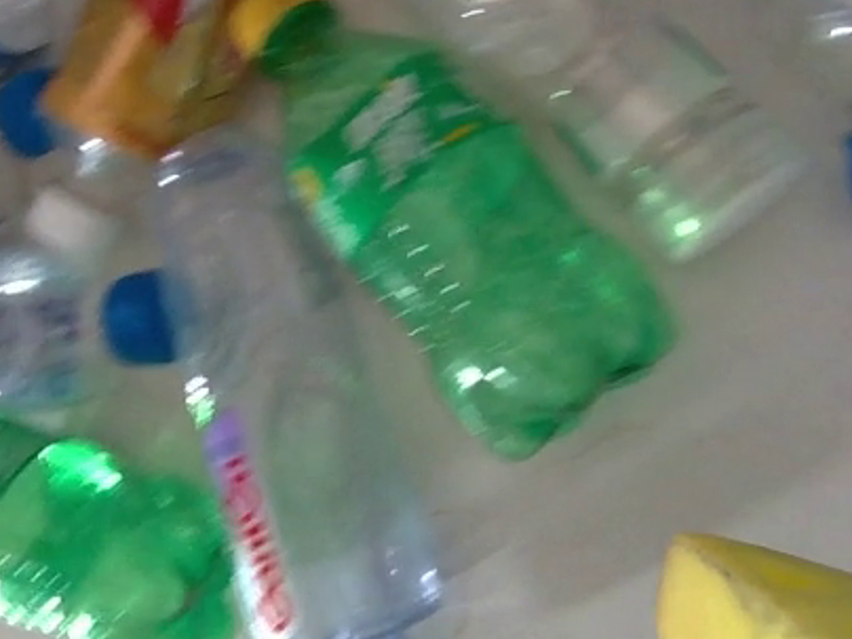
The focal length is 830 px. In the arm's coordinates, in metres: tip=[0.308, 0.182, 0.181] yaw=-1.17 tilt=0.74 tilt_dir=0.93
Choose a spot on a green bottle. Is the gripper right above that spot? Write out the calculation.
Green bottle: pixel (475, 235)
Spot straight below the gripper: (560, 469)
Error right in the picture ≈ -0.010 m
Error up in the picture ≈ 0.061 m
Picture right, in the arm's axes = (cos(yaw), sin(yaw)) = (cos(-1.17), sin(-1.17)) = (0.390, -0.921)
Picture up, in the arm's axes = (-sin(yaw), cos(yaw)) = (0.921, 0.390)
Move = error right · picture right + error up · picture up = -0.010 · (0.390, -0.921) + 0.061 · (0.921, 0.390) = (0.052, 0.033) m
New position = tip + move = (0.308, 0.182) + (0.052, 0.033) = (0.360, 0.215) m
Distance to move = √(0.052² + 0.033²) = 0.062 m
Lined up (within 0.02 m)? 0.062 ≥ 0.02, so no
